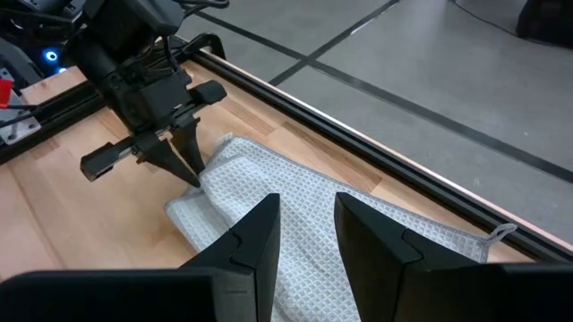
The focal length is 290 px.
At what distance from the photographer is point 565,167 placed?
1.355 m

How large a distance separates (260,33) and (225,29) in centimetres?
32.3

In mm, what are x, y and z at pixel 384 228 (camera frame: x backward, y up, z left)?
(-75, -18, -26)

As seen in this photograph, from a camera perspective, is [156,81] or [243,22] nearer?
[156,81]

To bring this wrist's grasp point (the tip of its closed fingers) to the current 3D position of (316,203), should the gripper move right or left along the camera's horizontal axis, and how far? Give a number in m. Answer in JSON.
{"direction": "right", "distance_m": 0.029}

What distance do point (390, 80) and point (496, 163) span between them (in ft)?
2.570

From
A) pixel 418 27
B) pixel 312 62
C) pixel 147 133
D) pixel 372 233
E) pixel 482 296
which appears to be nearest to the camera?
pixel 482 296

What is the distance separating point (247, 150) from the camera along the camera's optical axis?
0.427 m

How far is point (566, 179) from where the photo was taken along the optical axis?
1.316 metres

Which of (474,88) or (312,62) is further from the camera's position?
(312,62)

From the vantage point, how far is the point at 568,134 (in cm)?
147.1

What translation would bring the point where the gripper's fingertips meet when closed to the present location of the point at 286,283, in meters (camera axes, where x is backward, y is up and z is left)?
(-0.197, -0.112, 0.009)

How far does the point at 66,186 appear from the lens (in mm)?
410

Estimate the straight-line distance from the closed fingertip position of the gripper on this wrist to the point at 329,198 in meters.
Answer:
0.264

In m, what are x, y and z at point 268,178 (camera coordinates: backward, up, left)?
(-0.395, -0.025, 0.022)

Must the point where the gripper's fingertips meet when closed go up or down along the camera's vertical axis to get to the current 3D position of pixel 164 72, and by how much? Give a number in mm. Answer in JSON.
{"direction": "up", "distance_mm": 106}

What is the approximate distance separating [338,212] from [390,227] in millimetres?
25

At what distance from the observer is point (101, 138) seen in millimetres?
466

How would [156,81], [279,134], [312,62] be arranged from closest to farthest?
[156,81] < [279,134] < [312,62]

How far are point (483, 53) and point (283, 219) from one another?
7.344ft

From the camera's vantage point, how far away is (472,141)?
1.497 metres

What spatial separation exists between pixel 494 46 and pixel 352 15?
1.074m

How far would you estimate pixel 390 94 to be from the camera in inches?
70.01

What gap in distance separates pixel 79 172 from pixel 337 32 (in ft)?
7.318

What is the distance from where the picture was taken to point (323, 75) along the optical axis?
1949 millimetres

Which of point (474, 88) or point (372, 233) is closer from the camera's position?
point (372, 233)

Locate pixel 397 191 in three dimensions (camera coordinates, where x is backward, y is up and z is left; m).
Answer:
(-0.367, -0.040, -0.142)
